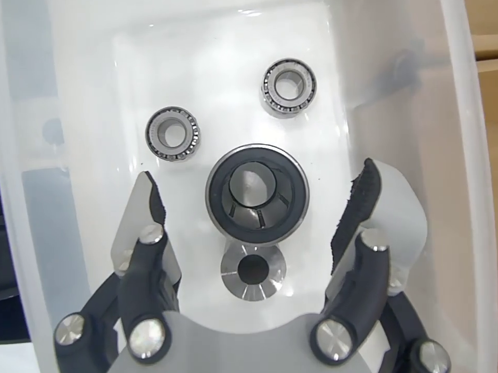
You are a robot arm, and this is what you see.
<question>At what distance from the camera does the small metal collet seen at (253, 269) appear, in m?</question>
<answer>0.141 m.</answer>
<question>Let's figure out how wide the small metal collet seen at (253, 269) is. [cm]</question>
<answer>Maybe 3.7 cm.</answer>
